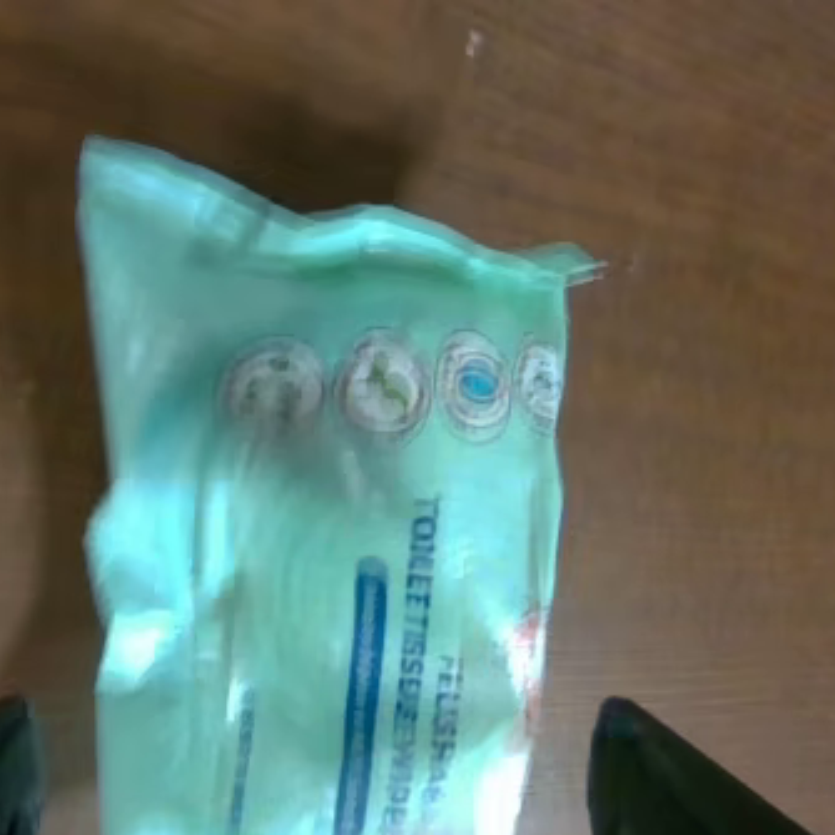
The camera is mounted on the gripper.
Quick one: lateral offset from the jaws to the mint-green pouch located at (322, 537) (mm)? Roughly is fine. Reply in plain English.
2 mm to the right.

I'm the arm. In my wrist camera, how far is the mint-green pouch located at (322, 537) above or below where I'm pointing (mm)? Roughly is fine. Reply in plain English.
A correction of 12 mm up.

Forward distance along the gripper's axis, fingertips to the mint-green pouch located at (322, 537) (mm)? Roughly is fine. Reply in plain English.
27 mm.

